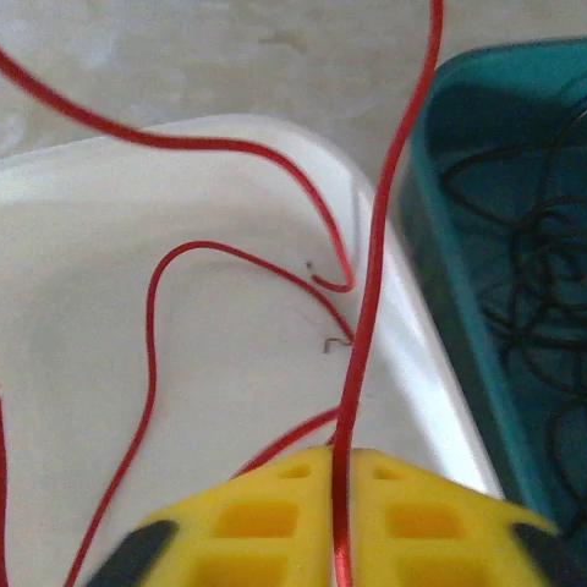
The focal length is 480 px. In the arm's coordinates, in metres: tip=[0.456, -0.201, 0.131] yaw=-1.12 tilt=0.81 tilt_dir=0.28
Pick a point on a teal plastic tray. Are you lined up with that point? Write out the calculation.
Teal plastic tray: at (497, 97)
Going straight down, the gripper lands at: (292, 470)
Gap right in the picture ≈ 0.084 m
Gap up in the picture ≈ 0.165 m
Picture right, in the arm's axes = (cos(yaw), sin(yaw)) = (cos(-1.12), sin(-1.12)) = (0.436, -0.900)
Picture up, in the arm's axes = (-sin(yaw), cos(yaw)) = (0.900, 0.436)
Move = gap right * picture right + gap up * picture up = 0.084 * (0.436, -0.900) + 0.165 * (0.900, 0.436) = (0.185, -0.004) m
Target = tip + move = (0.456, -0.201) + (0.185, -0.004) = (0.641, -0.205) m
Length of the move = sqrt(0.185^2 + (-0.004)^2) = 0.185 m
Lined up (within 0.02 m)? 0.185 >= 0.02, so no
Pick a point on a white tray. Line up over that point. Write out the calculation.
White tray: at (65, 229)
Going straight down, the gripper lands at: (292, 470)
Gap right in the picture ≈ -0.094 m
Gap up in the picture ≈ 0.088 m
Picture right, in the arm's axes = (cos(yaw), sin(yaw)) = (cos(-1.12), sin(-1.12)) = (0.436, -0.900)
Picture up, in the arm's axes = (-sin(yaw), cos(yaw)) = (0.900, 0.436)
Move = gap right * picture right + gap up * picture up = -0.094 * (0.436, -0.900) + 0.088 * (0.900, 0.436) = (0.038, 0.123) m
Target = tip + move = (0.456, -0.201) + (0.038, 0.123) = (0.494, -0.078) m
Length of the move = sqrt(0.038^2 + 0.123^2) = 0.129 m
Lined up to begin with (within 0.02 m)? 0.129 >= 0.02, so no
